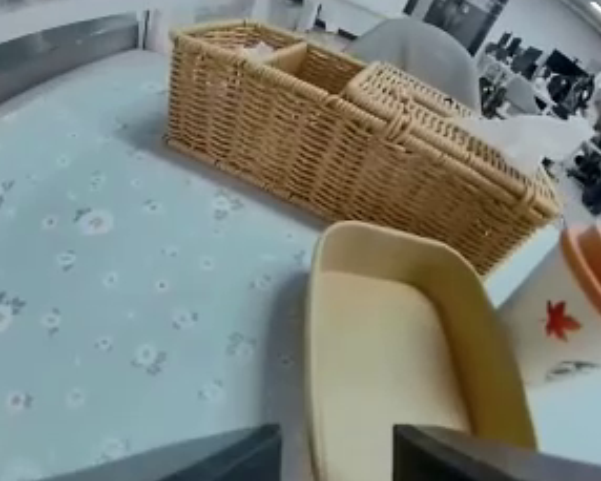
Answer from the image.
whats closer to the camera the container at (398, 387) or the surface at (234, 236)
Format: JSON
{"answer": "container at (398, 387)"}

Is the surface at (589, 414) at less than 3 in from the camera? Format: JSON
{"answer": false}

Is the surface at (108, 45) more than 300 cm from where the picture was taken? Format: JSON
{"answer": false}

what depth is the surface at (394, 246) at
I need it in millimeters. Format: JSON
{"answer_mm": 199}

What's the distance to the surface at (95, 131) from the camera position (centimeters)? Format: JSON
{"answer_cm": 24.7}

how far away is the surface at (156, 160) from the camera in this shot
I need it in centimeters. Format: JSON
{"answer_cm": 24.5}

